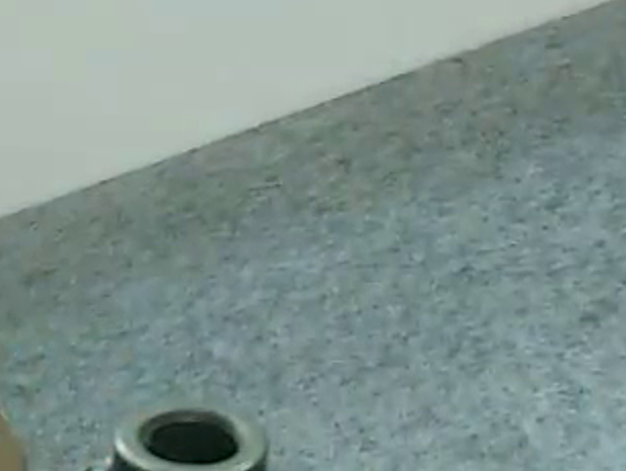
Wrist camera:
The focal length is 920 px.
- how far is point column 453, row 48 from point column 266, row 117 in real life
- 9.5 cm
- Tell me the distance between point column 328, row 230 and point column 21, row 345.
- 13.4 cm
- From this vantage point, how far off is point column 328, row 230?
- 37.2 cm
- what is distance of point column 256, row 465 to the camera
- 10.3 cm
